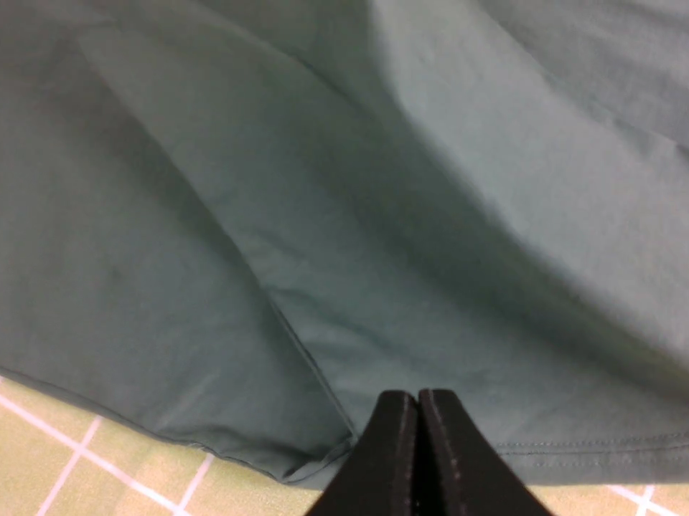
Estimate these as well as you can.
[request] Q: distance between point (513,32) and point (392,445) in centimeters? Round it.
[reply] 25
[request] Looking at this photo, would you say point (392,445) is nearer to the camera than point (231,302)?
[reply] Yes.
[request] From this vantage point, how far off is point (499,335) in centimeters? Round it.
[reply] 25
